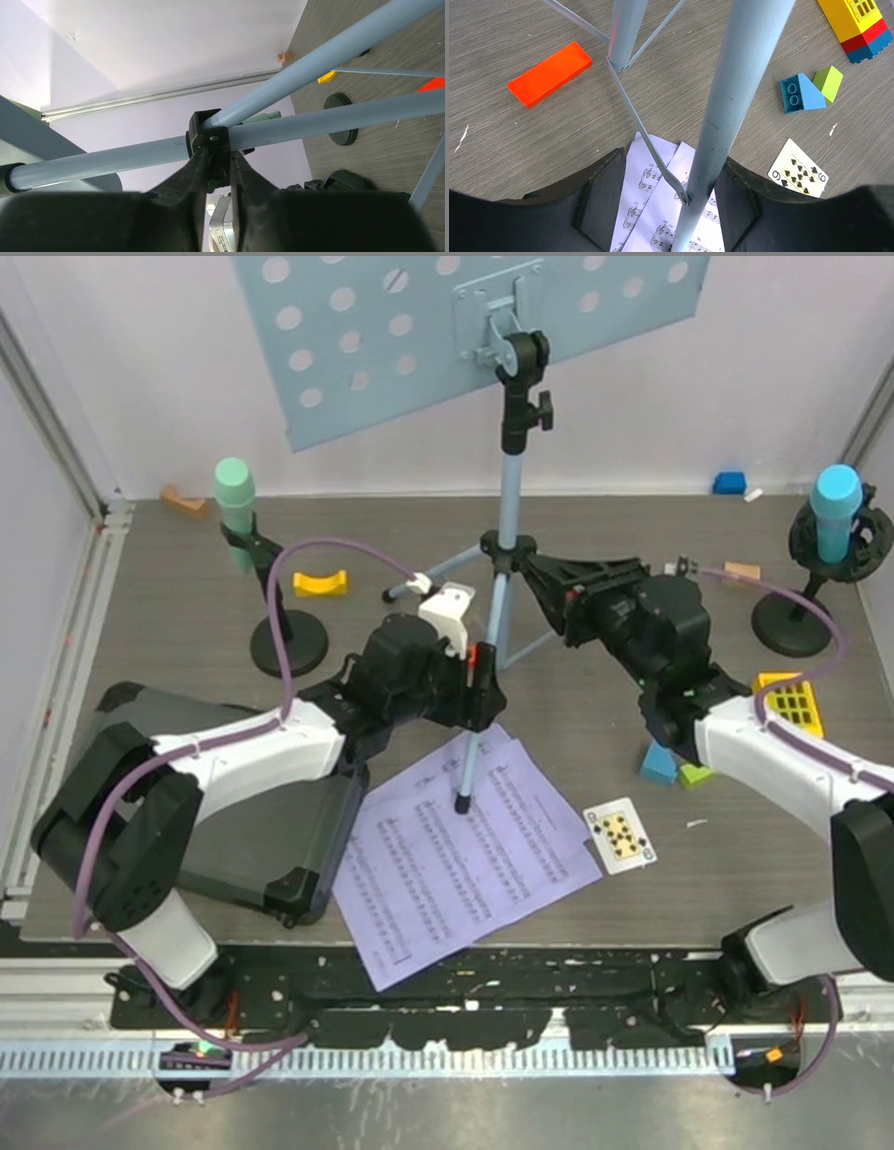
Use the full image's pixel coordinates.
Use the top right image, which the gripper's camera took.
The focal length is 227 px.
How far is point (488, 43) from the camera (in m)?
0.212
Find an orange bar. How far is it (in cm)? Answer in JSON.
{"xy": [548, 73], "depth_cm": 21.3}
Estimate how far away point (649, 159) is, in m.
0.243
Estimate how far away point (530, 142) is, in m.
0.213
